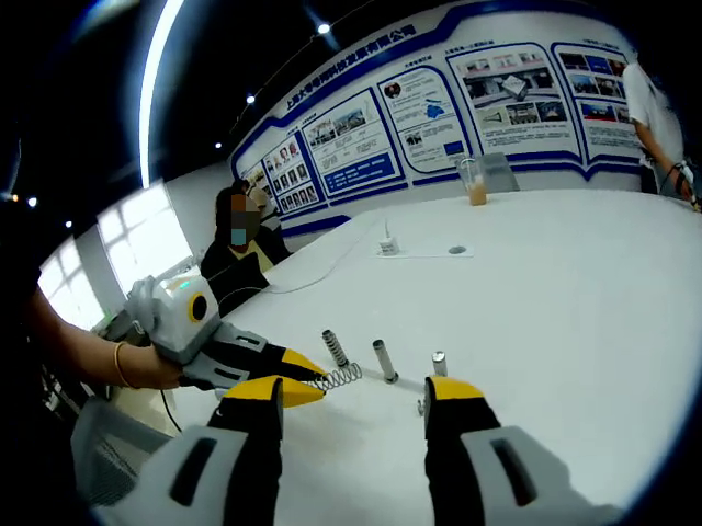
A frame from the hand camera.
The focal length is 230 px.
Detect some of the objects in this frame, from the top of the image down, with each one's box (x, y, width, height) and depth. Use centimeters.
1. white power adapter: [380, 219, 19, 37]; 55.6 cm
2. metal cylinder: [322, 330, 27, 37]; 26.5 cm
3. metal cylinder: [373, 340, 25, 44]; 23.2 cm
4. metal cylinder: [432, 352, 16, 25]; 17.5 cm

